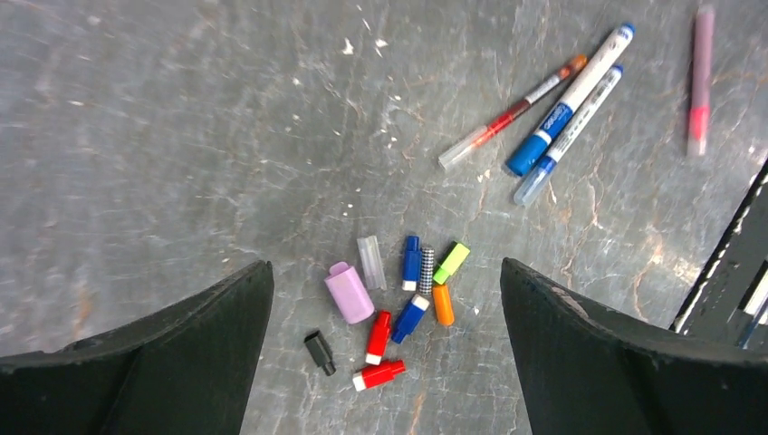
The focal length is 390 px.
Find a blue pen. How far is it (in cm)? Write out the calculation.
Location: (521, 162)
Edge pixels: (512, 172), (632, 25)
Span in pixels = √((632 − 512)² + (172 − 25)²) = 190 px
True span ≈ 14.7 cm
Distance from the camera = focal length × true span ÷ span in pixels = 390 × 14.7 ÷ 190 = 30.2 cm
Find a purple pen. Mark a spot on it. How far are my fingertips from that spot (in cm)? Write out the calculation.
Where the fingertips would meet: at (384, 267), depth ≈ 14.9 cm
Purple pen: at (345, 285), depth ≈ 28.7 cm
Forward = object depth − fingertip depth = 28.7 − 14.9 = 13.8 cm
Right of the fingertips ≈ -3.1 cm
Down from the fingertips ≈ 3.0 cm
Total distance = √(forward² + right² + down²) = √(13.8² + (-3.1)² + 3.0²) = 14.5 cm
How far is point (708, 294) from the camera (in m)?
0.34
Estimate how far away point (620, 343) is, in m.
0.07
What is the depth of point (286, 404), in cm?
30.7
